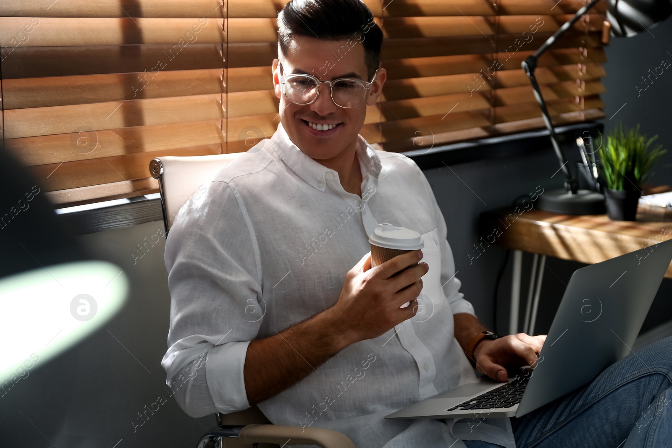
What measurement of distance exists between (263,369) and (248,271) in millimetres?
184

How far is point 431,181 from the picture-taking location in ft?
6.68

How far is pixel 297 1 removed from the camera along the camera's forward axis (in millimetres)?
1221

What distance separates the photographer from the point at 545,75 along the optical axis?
2430 millimetres

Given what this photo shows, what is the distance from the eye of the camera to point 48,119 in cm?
125

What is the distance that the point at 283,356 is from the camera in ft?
3.36

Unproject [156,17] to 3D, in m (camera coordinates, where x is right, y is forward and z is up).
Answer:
(-0.43, 1.36, 0.49)

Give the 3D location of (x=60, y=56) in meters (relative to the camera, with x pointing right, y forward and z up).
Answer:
(-0.60, 1.24, 0.36)

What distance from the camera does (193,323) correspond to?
1009mm

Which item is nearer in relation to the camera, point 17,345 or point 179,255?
point 179,255

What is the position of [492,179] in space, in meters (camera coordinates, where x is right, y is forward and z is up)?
(0.62, 2.25, 0.17)

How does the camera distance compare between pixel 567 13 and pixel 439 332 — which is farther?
pixel 567 13

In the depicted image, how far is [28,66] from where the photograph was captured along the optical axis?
1201 millimetres

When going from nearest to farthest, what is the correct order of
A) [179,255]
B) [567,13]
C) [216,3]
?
1. [179,255]
2. [216,3]
3. [567,13]

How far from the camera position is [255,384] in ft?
3.32

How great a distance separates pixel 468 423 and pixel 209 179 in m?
0.73

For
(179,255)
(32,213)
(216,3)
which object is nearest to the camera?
(179,255)

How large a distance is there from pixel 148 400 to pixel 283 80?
2.88 feet

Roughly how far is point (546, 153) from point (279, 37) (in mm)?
1608

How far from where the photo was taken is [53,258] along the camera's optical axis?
49.3 inches

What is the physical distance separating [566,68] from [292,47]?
68.8 inches

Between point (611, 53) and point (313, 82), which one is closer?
point (313, 82)

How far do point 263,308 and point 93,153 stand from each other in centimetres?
57
